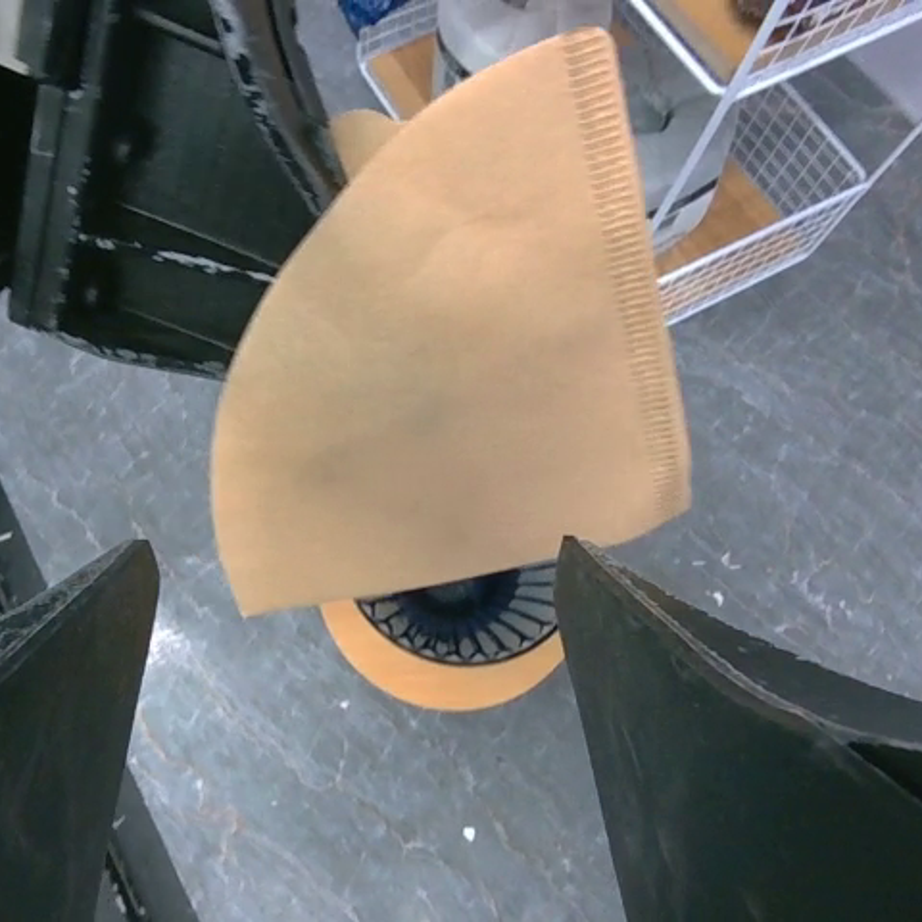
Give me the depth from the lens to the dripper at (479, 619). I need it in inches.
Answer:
13.4 in
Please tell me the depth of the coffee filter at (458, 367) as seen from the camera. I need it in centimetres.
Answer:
17.0 cm
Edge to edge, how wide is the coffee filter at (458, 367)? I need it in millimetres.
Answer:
84 mm
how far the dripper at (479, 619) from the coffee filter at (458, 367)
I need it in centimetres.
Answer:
19.2 cm
